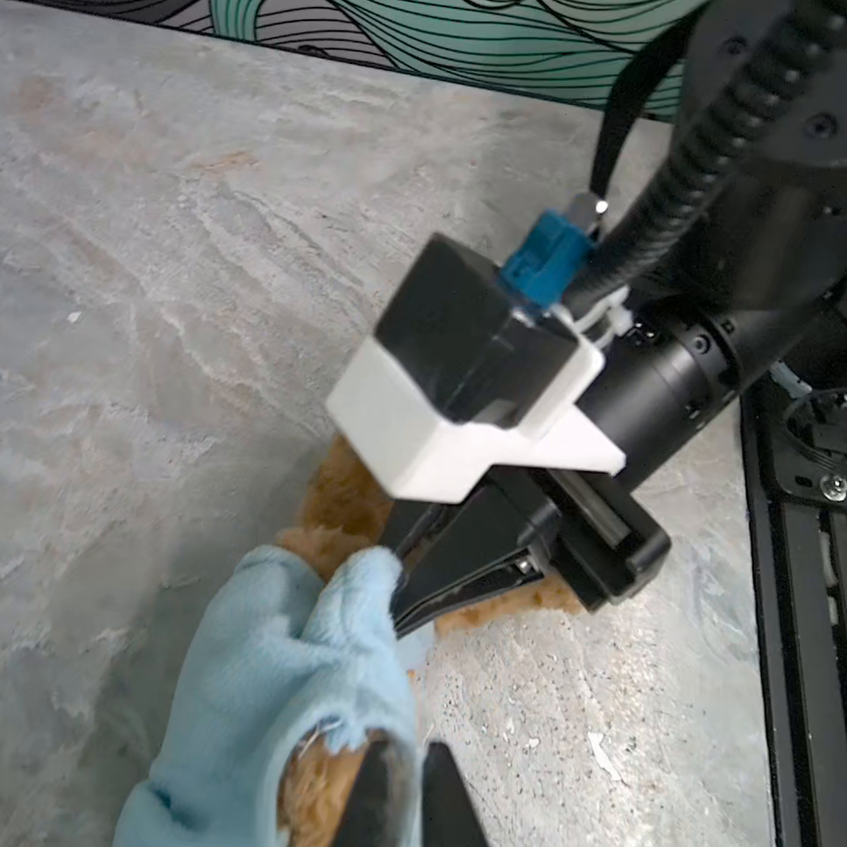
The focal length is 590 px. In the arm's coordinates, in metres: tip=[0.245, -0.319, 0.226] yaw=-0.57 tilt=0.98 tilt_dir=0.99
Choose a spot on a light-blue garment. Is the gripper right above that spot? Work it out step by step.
Light-blue garment: pixel (289, 664)
Spot straight below the gripper: (390, 776)
Offset right in the image ≈ -0.032 m
Offset up in the image ≈ 0.027 m
Image right, in the arm's axes = (cos(yaw), sin(yaw)) = (cos(-0.57), sin(-0.57)) = (0.842, -0.540)
Image up, in the arm's axes = (-sin(yaw), cos(yaw)) = (0.540, 0.842)
Move = offset right * image right + offset up * image up = -0.032 * (0.842, -0.540) + 0.027 * (0.540, 0.842) = (-0.012, 0.040) m
Target = tip + move = (0.245, -0.319) + (-0.012, 0.040) = (0.233, -0.279) m
Distance to move = sqrt((-0.012)^2 + 0.040^2) = 0.042 m
Lined up (within 0.02 m)? 0.042 >= 0.02, so no
